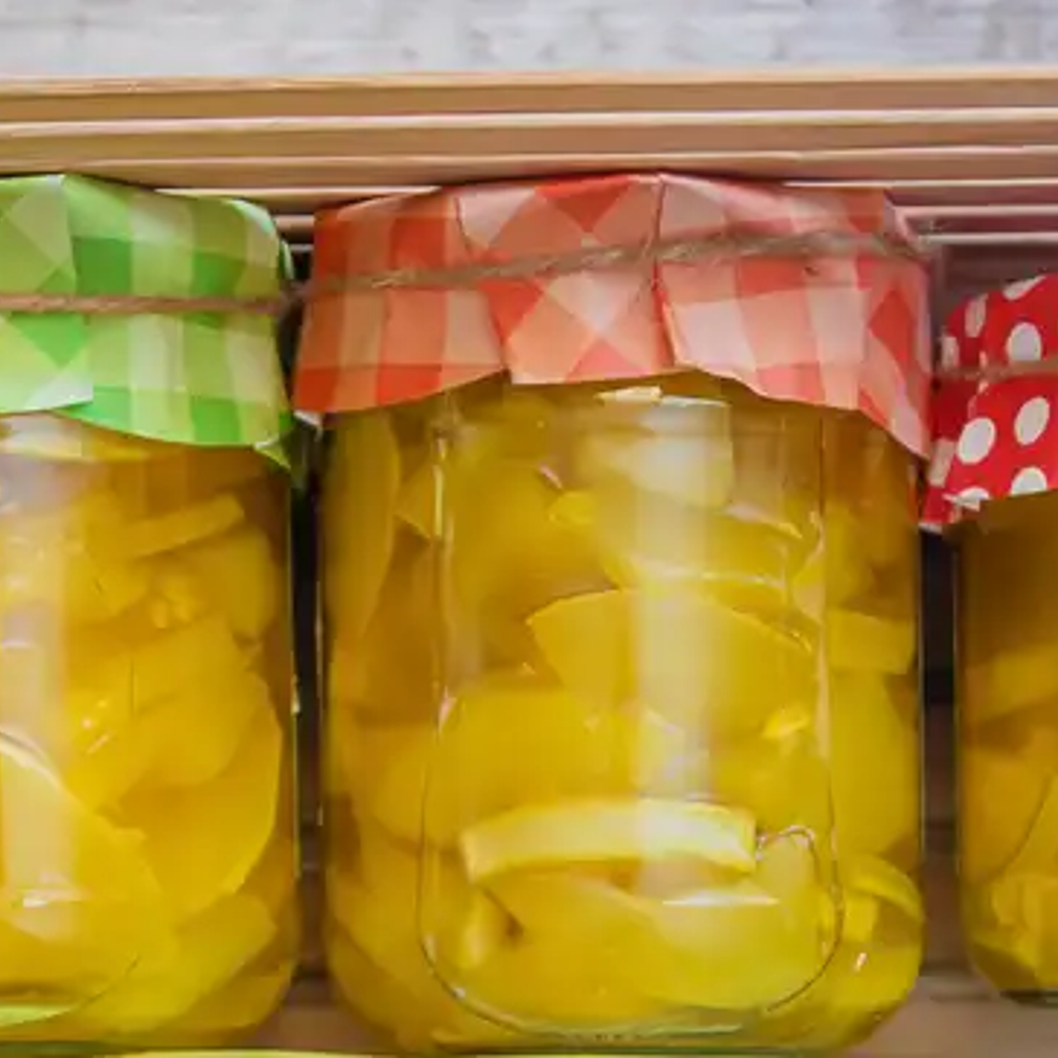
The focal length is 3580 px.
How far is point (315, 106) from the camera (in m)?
0.480
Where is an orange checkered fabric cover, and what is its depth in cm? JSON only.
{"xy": [614, 297], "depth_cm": 50.7}
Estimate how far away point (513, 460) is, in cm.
51.8
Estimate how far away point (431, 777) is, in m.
0.518
